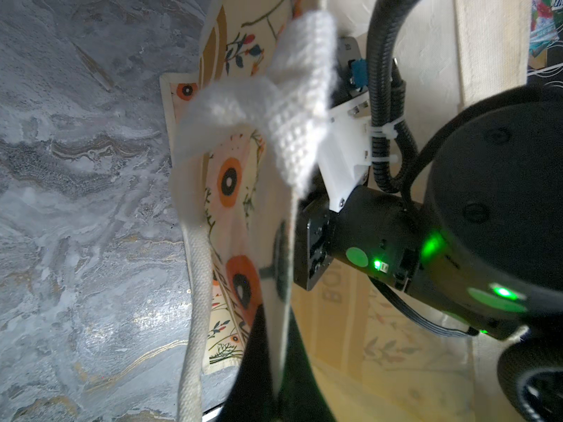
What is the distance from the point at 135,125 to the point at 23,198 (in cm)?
12.6

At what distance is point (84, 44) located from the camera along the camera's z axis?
245mm

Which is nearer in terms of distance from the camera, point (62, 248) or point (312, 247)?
point (312, 247)

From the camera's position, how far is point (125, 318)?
0.915 feet

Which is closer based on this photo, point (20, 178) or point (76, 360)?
point (20, 178)

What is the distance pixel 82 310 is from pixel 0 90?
0.723ft

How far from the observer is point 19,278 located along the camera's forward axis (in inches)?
9.14

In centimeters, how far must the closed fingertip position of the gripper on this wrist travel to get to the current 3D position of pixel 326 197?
8.3

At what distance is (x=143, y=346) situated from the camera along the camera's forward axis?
290 mm

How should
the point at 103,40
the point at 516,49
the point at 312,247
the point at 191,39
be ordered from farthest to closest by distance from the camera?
the point at 191,39 → the point at 103,40 → the point at 516,49 → the point at 312,247

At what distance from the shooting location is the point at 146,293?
11.34 inches

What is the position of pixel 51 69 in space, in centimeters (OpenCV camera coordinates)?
(-23.8, -13.7, 23.4)

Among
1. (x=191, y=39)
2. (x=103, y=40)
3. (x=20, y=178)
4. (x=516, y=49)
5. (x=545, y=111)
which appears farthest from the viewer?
(x=191, y=39)

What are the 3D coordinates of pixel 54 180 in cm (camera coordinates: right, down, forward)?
(-23.6, -3.0, 24.0)

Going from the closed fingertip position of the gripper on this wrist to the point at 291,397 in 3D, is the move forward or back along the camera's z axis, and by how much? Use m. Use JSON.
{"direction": "back", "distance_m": 0.034}

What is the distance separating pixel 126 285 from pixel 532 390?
0.335 m

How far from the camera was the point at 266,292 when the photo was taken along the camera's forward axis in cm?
7.5

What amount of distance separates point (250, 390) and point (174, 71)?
333 mm

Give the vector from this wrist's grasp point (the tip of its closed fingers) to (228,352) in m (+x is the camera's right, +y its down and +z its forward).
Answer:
(-0.070, 0.134, 0.235)

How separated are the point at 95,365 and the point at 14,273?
0.123 meters

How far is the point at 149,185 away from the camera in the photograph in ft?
0.928

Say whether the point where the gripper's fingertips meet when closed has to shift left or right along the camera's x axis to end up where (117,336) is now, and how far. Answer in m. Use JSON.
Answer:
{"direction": "left", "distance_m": 0.188}

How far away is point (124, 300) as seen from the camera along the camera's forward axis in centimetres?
27.8

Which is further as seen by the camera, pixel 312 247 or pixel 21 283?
pixel 21 283

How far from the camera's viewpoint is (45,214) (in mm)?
239

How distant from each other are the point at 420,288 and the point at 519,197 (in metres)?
0.082

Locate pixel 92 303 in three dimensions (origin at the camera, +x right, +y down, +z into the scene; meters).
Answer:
(-0.209, 0.095, 0.263)
